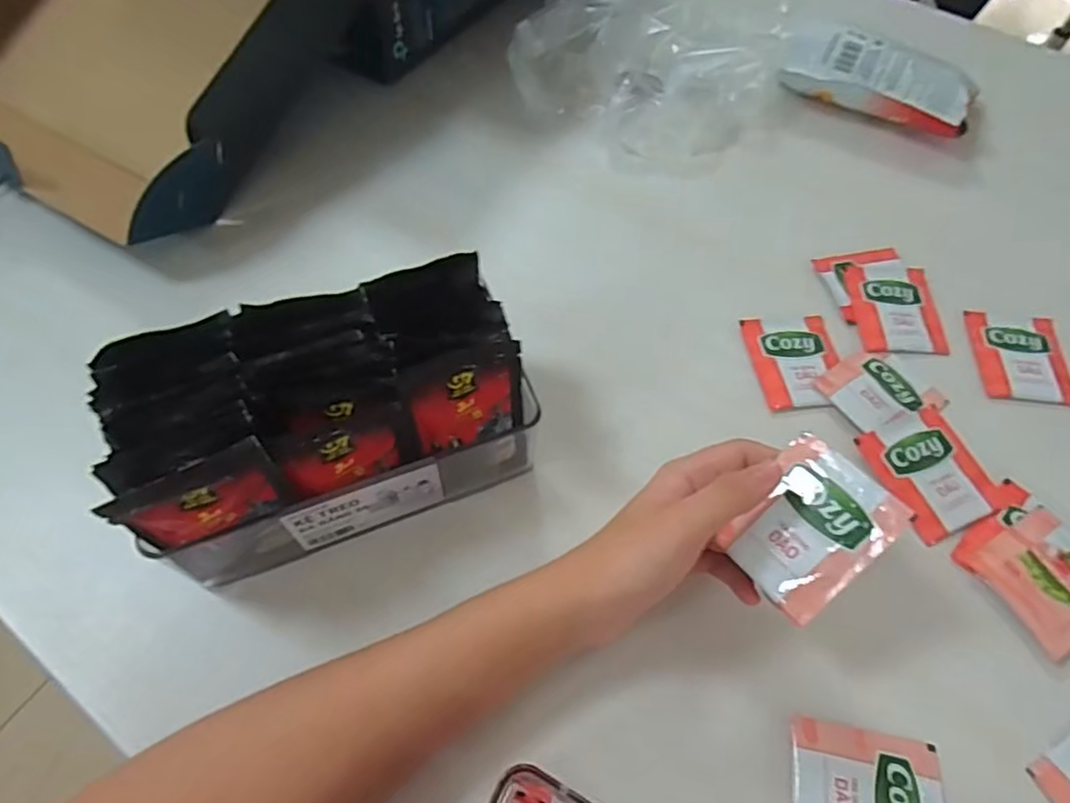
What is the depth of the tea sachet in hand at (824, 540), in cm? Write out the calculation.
Edges: (863, 471), (760, 594)
True size ≈ 8.0 cm
Size in pixels = √((863 - 760)² + (594 - 471)²) = 160 px
Focal length ≈ 620 px
Distance from the camera = focal length · true size / size in pixels = 620 · 8.0 / 160 = 31.0 cm
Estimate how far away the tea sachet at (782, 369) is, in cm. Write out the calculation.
Edges: (748, 359), (839, 359)
True size ≈ 6.5 cm
Size in pixels = 839 - 748 = 91 px
Distance from the camera = focal length · true size / size in pixels = 620 · 6.5 / 91 = 44.3 cm
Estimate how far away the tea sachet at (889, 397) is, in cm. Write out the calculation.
Edges: (815, 383), (946, 401)
True size ≈ 9.1 cm
Size in pixels = √((946 - 815)² + (401 - 383)²) = 132 px
Distance from the camera = focal length · true size / size in pixels = 620 · 9.1 / 132 = 42.7 cm
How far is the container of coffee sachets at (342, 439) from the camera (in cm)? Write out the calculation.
Edges: (93, 510), (534, 391)
True size ≈ 25.7 cm
Size in pixels = √((534 - 93)² + (510 - 391)²) = 457 px
Distance from the camera = focal length · true size / size in pixels = 620 · 25.7 / 457 = 34.9 cm
